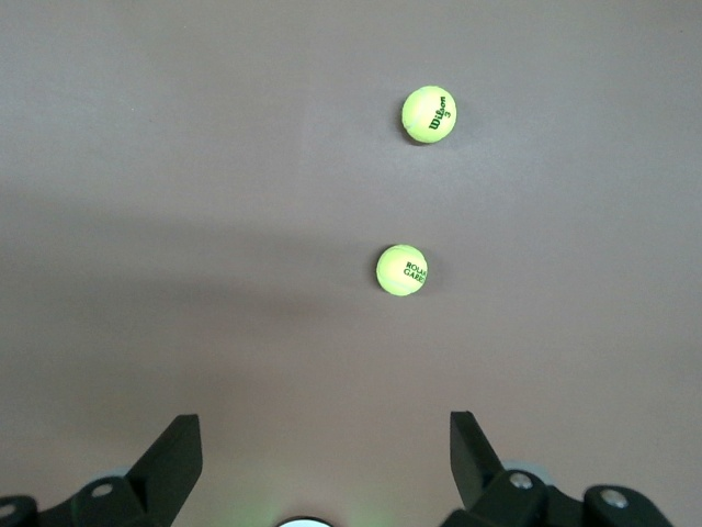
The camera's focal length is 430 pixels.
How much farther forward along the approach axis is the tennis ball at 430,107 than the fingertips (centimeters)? 37.4cm from the fingertips.
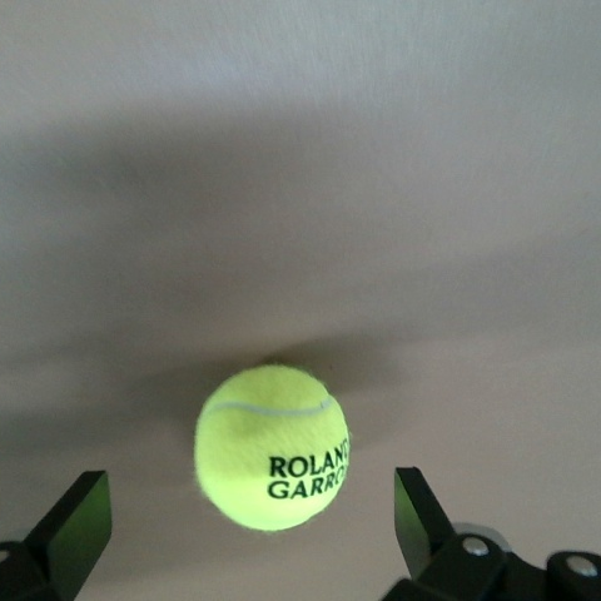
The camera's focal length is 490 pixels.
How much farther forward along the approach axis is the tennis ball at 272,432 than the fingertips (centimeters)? 2.1cm from the fingertips.
